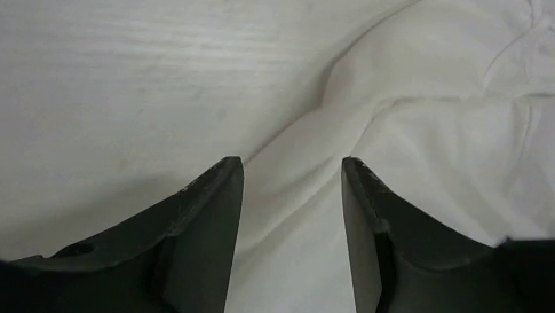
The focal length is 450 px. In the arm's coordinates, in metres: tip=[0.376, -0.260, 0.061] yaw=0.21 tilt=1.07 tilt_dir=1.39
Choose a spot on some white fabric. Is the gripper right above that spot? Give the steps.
White fabric: at (464, 95)
Spot straight below the gripper: (229, 164)
Gap right in the image: about 0.145 m
Gap up in the image: about 0.038 m
Image right, in the arm's axes = (cos(yaw), sin(yaw)) = (cos(0.21), sin(0.21)) = (0.978, 0.208)
Image up, in the arm's axes = (-sin(yaw), cos(yaw)) = (-0.208, 0.978)
Move = gap right * image right + gap up * image up = 0.145 * (0.978, 0.208) + 0.038 * (-0.208, 0.978) = (0.134, 0.067) m
New position = tip + move = (0.376, -0.260) + (0.134, 0.067) = (0.510, -0.193) m
Distance to move = sqrt(0.134^2 + 0.067^2) = 0.150 m
Lined up (within 0.02 m)? 0.150 >= 0.02, so no
